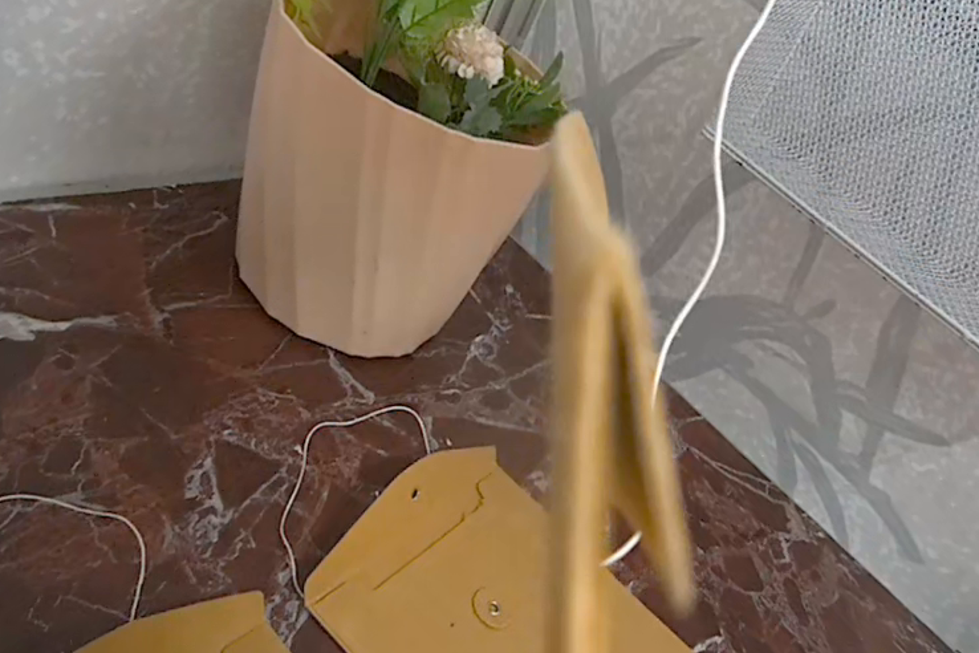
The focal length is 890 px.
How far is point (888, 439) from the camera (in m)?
0.756
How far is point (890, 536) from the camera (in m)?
0.768
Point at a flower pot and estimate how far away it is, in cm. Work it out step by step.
Position in the image: (378, 199)
Opposite edges: (249, 134), (477, 274)
Size in pixels = √((477 − 249)² + (274 − 134)²) = 268 px
True size ≈ 16.2 cm
Depth = focal length × true size / size in pixels = 890 × 16.2 / 268 = 53.8 cm
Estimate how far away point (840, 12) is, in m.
0.666
